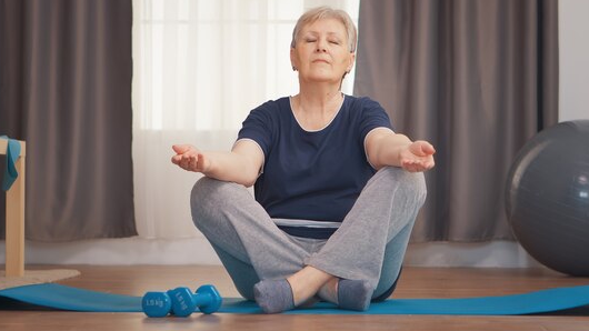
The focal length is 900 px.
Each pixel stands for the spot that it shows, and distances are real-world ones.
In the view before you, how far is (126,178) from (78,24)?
0.76 meters

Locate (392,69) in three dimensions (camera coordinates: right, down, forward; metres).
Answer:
(0.46, -0.45, 4.21)

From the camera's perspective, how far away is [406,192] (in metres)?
2.20

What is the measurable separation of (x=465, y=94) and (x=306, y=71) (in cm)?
185

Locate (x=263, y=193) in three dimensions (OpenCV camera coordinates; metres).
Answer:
(-0.08, 0.08, 2.49)

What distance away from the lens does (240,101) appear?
4.29 metres

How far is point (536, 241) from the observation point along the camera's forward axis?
361 cm

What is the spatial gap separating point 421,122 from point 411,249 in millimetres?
610

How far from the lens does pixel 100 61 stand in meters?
4.29

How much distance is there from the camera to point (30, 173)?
4286mm

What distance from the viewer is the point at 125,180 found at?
4.30 meters

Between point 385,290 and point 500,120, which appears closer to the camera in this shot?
point 385,290

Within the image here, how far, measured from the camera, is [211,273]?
12.1 feet

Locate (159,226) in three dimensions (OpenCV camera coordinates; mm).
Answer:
(-644, 289, 4297)

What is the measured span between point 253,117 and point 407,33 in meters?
1.90

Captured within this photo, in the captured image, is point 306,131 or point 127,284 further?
point 127,284

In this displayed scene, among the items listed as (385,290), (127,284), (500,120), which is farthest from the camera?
(500,120)

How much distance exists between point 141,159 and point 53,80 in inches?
22.0

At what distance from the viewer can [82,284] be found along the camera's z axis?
10.3 feet

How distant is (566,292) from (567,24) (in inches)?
85.5

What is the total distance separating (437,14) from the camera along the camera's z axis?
167 inches

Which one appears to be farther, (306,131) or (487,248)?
(487,248)

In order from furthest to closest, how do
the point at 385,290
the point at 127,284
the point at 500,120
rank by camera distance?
the point at 500,120 → the point at 127,284 → the point at 385,290
